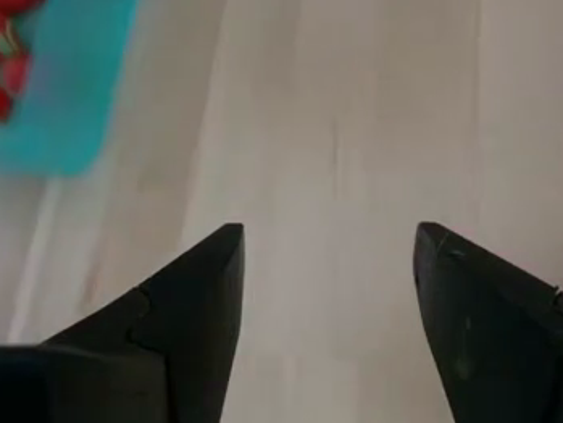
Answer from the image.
If only the left half of the picture were kept, would the tupperware be cropped out? Answer in JSON. -> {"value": "no"}
Suppose two copies of the tupperware slid sideways at the same speed in opposite directions. Which way, right or left, is the one that exits the photo first going? Answer in JSON. -> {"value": "left"}
